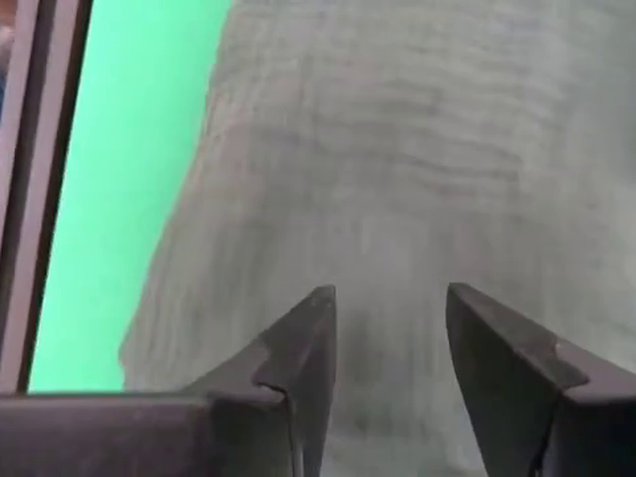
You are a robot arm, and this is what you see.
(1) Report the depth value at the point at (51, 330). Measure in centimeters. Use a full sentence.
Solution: In camera coordinates, the point at (51, 330) has a depth of 17.3 centimeters.
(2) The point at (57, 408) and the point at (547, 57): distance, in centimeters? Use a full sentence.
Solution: As the crow flies, the point at (57, 408) to the point at (547, 57) is 17.9 centimeters.
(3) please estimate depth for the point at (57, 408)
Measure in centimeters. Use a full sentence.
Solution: The depth of the point at (57, 408) is 3.6 centimeters.
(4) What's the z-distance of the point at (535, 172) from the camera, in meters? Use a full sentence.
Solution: The point at (535, 172) lies at roughly 0.148 meters from the camera.
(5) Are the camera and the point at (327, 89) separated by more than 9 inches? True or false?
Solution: false
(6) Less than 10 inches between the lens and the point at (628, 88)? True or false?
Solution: true
